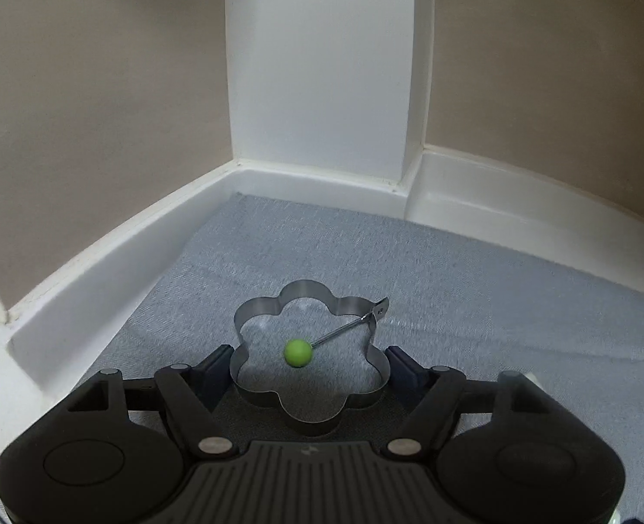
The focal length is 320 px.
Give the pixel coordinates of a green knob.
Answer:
(297,353)

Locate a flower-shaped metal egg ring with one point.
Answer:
(308, 401)

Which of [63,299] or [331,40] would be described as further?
[331,40]

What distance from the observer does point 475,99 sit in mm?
340

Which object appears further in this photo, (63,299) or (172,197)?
(172,197)

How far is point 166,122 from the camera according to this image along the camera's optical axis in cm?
19.0

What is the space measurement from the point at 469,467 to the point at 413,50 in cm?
29.9

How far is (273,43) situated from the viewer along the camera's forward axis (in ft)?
0.861

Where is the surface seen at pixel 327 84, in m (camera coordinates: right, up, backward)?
(0.006, 0.170, -0.280)

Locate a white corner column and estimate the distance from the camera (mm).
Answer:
(323, 93), 285 mm

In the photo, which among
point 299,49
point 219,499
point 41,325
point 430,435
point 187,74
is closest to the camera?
point 219,499

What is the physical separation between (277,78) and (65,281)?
0.844ft

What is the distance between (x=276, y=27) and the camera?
0.832 feet

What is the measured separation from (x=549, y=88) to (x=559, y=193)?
163 mm

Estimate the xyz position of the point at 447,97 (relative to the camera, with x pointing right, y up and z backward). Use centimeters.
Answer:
(15.7, 20.8, -35.1)

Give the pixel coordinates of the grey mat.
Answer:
(470,288)

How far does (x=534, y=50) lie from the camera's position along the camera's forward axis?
0.267m

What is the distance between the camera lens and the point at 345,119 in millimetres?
286

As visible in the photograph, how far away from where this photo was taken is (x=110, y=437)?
0.053m

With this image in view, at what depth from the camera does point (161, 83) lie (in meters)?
0.174
